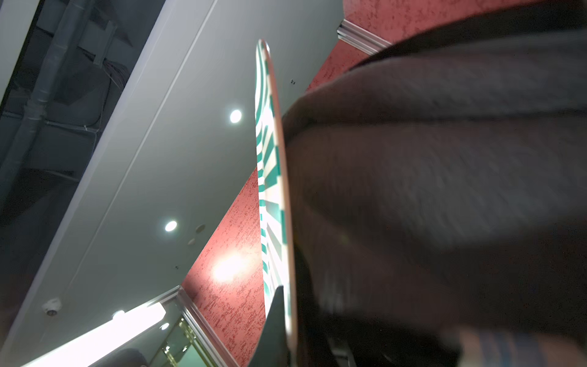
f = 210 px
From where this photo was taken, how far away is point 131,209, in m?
1.790 m

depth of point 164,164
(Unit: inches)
69.8 in

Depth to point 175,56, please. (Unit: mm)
1374 mm

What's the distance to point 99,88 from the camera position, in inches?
57.4 in

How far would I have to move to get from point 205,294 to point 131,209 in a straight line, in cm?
149.4 cm

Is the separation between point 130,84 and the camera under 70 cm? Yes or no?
No

